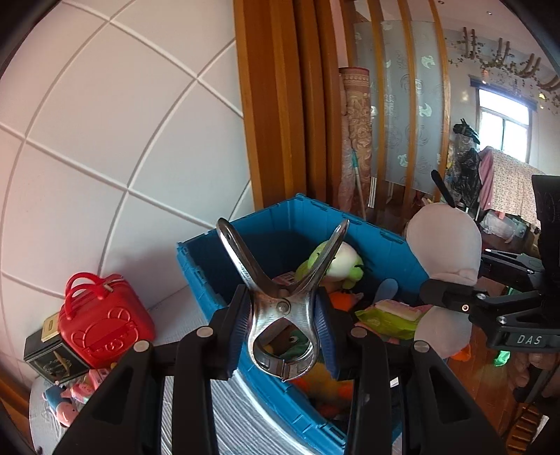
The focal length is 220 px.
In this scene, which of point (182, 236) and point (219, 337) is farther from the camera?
point (182, 236)

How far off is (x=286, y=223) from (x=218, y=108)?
0.477 metres

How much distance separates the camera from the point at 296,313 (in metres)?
0.112

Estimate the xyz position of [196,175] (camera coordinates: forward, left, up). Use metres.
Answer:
(0.688, 0.286, 0.214)

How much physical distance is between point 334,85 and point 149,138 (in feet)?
2.766

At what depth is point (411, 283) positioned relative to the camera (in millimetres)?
422

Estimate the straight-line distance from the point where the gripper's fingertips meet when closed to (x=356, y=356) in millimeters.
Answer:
72

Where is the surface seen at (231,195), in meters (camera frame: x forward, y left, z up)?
(0.824, 0.186, 0.164)

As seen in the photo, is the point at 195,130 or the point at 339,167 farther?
the point at 339,167

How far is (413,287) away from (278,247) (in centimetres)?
43.3

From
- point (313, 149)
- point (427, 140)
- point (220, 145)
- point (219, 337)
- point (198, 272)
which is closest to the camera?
point (219, 337)

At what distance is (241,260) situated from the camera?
11.2cm

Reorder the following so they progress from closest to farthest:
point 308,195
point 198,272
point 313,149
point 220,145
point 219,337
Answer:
point 219,337 < point 198,272 < point 220,145 < point 313,149 < point 308,195

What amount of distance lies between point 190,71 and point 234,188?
19.11 inches

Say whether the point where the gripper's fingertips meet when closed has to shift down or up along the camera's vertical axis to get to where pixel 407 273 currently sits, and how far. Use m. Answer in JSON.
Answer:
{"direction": "down", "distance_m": 0.049}

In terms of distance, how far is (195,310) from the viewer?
2.255ft

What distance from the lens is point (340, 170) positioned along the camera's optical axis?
1114 millimetres

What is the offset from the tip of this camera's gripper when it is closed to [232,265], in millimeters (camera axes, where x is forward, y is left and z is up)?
(480, 136, -48)

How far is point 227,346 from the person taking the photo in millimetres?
71

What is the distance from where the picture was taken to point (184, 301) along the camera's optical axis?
0.726 metres

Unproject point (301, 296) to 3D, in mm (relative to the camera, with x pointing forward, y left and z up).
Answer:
(111, -12, -32)

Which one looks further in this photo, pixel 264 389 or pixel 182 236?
pixel 182 236

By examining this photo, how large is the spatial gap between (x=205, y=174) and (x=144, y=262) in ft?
1.261

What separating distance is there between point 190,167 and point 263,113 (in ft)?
1.027

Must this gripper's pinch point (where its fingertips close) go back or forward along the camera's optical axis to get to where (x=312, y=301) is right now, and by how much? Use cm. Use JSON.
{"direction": "back", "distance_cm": 1.9}

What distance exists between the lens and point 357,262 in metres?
0.470

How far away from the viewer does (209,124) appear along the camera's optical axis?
643mm
